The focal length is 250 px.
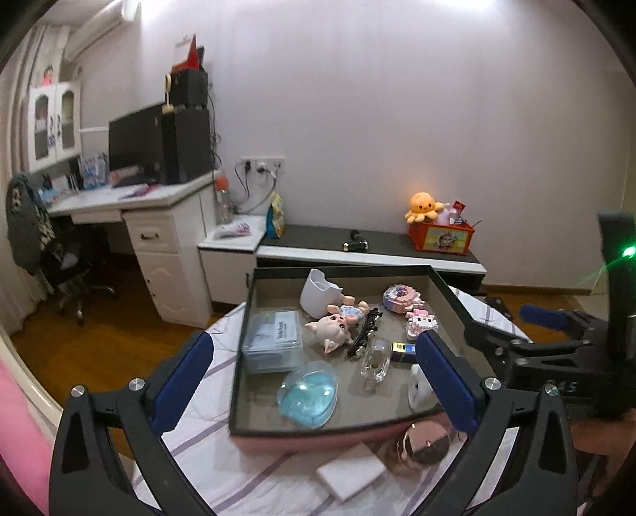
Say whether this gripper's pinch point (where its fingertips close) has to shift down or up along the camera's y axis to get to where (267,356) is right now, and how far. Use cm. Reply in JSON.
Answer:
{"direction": "down", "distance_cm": 5.8}

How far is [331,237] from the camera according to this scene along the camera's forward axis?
129.2 centimetres

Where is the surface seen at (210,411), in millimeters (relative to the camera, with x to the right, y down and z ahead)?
(-106, 156, 205)

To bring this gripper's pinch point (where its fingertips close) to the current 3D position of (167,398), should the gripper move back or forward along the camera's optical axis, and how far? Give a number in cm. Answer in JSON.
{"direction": "back", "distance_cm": 6.9}

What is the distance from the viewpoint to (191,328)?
1.197 meters

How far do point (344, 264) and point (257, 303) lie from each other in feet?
2.557

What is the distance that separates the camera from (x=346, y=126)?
1121mm

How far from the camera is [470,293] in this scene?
3.533 ft

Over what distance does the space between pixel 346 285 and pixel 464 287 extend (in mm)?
1055

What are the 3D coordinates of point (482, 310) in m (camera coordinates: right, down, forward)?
(0.298, 0.085, 0.347)

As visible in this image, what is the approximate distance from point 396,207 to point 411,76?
30.16 inches

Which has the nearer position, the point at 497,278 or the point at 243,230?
the point at 243,230

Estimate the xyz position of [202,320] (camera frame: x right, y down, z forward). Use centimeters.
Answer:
(-58.5, 31.9, 119.2)

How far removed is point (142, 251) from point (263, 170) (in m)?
0.772

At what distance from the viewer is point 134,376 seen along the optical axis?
86.7 centimetres

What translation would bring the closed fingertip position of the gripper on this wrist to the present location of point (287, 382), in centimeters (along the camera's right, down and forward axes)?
(-2.4, 8.3, 8.7)

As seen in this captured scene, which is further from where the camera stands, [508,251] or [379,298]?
[508,251]

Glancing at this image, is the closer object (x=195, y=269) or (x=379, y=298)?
(x=379, y=298)

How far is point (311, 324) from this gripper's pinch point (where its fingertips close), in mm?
163

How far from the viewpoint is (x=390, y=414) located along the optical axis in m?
0.210

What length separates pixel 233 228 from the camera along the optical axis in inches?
48.11

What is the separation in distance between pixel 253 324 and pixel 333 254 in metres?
0.885

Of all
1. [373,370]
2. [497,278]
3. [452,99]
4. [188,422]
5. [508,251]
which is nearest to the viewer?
[188,422]

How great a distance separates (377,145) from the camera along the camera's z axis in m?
1.157

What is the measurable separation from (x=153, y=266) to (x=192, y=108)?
31.10 inches

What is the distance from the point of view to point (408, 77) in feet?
3.073

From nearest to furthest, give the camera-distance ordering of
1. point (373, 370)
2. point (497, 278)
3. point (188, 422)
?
point (188, 422) → point (373, 370) → point (497, 278)
